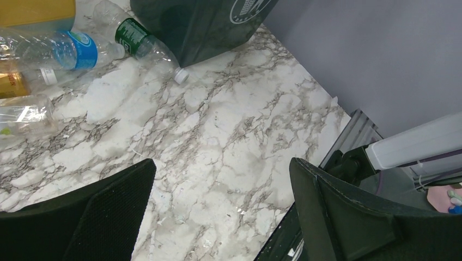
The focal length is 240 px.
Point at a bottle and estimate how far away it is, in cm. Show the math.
Location: (119, 26)
Opposite edges: (131, 54), (149, 32)
Size in pixels = √((149 - 131)² + (54 - 32)²) = 28 px
Actual size ≈ 5.8 cm
Distance from the camera = focal length · actual size / size in pixels = 240 · 5.8 / 28 = 49.7 cm
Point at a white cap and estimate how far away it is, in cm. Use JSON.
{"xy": [182, 75], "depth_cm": 50.9}
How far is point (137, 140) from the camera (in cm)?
45.5
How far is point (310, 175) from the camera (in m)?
0.113
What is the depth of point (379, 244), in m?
0.061
